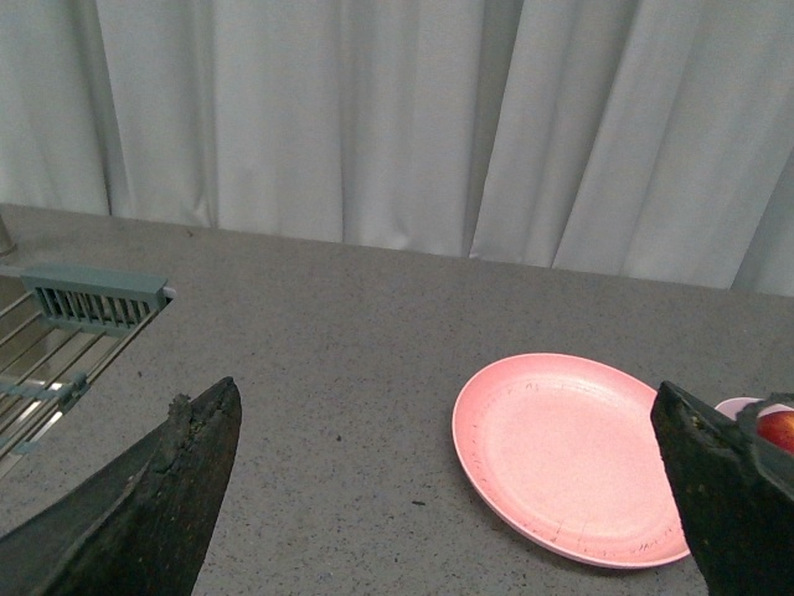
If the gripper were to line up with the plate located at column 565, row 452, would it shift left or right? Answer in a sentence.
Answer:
I'd say right.
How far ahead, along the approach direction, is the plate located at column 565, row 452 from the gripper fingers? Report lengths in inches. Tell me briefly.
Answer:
Looks like 9.6 inches.
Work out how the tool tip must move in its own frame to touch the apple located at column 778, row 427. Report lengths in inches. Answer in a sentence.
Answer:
Shift 12.1 inches to the right, 8.9 inches down and 8.8 inches forward.
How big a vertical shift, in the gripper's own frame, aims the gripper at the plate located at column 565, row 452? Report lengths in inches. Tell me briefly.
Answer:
Target offset 10.8 inches down.
